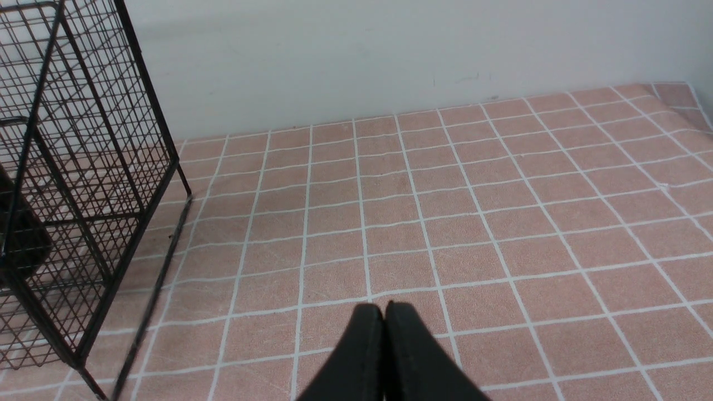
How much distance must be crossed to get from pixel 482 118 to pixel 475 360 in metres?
0.318

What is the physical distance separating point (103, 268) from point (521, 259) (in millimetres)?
284

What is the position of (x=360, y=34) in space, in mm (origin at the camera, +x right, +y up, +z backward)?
(3, 181, -534)

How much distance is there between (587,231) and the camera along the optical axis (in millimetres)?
379

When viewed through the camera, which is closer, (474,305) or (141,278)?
(474,305)

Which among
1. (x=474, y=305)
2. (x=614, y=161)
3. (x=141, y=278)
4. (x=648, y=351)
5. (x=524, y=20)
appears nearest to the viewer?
(x=648, y=351)

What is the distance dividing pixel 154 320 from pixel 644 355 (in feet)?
1.021

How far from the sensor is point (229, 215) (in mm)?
452

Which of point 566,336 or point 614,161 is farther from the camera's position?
point 614,161

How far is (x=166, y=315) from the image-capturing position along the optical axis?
35.5 cm

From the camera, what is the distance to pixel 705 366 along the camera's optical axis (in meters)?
0.278

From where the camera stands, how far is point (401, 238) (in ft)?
1.303

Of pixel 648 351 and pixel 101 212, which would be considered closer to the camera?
pixel 648 351

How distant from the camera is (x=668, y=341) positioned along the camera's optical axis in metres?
0.294

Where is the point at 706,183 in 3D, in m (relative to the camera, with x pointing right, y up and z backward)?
(0.283, 0.018, -0.410)

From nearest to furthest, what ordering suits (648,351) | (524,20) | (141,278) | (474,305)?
(648,351)
(474,305)
(141,278)
(524,20)

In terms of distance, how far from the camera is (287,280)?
0.372 meters

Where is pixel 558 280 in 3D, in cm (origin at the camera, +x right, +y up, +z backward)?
(13.6, -5.1, -34.2)

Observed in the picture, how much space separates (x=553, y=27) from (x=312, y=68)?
10.25 inches

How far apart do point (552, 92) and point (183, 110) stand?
42.2cm

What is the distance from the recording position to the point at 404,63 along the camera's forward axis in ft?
1.821

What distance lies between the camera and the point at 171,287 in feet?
1.248

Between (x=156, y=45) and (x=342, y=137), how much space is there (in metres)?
0.217
